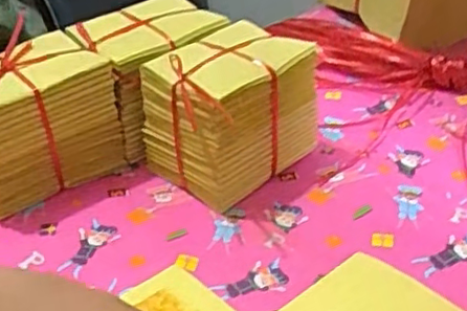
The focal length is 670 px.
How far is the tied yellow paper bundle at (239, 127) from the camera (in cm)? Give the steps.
Edge pixels: (229, 23), (227, 209)
Real size: about 20.8 cm
Apparent size = sqrt((229 - 227)^2 + (209 - 23)^2) = 186 px
Depth = focal length * real size / apparent size = 670 * 20.8 / 186 = 74.9 cm
